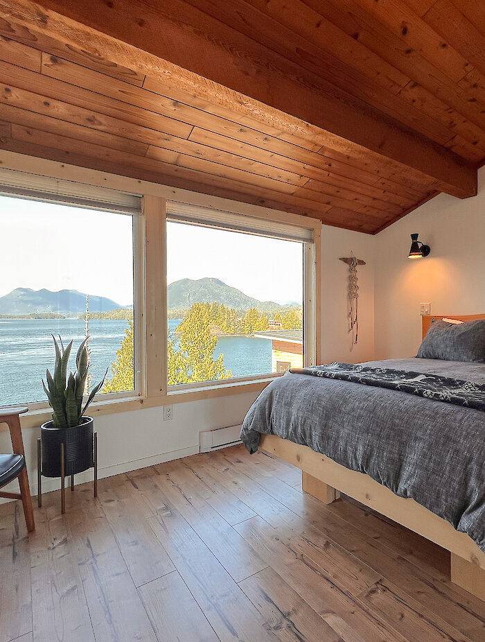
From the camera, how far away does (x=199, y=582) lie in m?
1.54

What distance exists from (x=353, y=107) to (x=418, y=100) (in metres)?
0.50

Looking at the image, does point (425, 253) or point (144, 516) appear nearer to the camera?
point (144, 516)

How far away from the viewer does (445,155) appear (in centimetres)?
320

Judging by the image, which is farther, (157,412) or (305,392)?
(157,412)

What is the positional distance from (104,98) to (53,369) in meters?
1.67

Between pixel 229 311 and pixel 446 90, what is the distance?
2245 mm

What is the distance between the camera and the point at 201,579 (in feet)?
5.09

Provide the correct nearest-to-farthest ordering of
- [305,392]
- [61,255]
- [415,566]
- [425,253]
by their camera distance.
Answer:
1. [415,566]
2. [305,392]
3. [61,255]
4. [425,253]

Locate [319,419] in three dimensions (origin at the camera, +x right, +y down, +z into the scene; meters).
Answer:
(0.38, 0.49, 1.86)

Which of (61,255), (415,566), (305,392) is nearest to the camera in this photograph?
(415,566)

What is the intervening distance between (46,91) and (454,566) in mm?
2973

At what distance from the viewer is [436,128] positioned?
2.90 m

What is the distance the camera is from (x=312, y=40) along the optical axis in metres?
2.03

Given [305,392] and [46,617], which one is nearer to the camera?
[46,617]

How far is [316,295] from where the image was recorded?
12.4ft

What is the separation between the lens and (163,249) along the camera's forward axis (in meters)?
2.79

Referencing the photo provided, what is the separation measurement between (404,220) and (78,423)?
12.3ft

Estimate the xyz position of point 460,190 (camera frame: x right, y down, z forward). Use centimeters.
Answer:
(196, -118, 336)

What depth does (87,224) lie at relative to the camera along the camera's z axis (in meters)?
2.60

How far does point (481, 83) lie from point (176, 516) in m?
3.36

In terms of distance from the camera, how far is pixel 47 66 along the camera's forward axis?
1.88 metres

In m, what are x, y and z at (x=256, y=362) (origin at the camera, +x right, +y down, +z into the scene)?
(0.13, 0.38, 3.48)
